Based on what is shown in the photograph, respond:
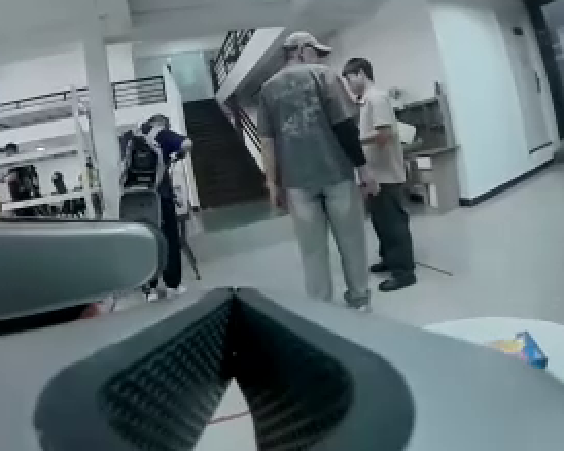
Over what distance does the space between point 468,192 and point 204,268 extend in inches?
119.15

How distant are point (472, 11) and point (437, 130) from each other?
5.729 feet

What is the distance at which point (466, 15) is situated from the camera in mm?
3108

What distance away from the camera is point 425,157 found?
3.342 meters

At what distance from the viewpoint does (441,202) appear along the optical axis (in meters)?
3.427

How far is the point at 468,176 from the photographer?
3.342 meters

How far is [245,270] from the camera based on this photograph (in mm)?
3049

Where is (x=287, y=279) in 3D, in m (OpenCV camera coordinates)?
(0.045, 0.450, 2.708)

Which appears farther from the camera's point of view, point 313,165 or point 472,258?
point 472,258

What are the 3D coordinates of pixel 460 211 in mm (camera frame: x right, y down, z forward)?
(1998, -79, 3382)

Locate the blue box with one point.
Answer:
[519, 351]

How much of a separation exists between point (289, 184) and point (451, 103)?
2.667 m

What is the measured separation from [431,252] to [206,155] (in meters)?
3.722

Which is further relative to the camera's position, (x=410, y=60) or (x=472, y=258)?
(x=410, y=60)

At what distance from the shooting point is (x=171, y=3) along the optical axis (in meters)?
2.525

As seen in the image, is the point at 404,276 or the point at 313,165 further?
the point at 404,276

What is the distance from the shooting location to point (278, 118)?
1.533 m

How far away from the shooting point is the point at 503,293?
177.9cm
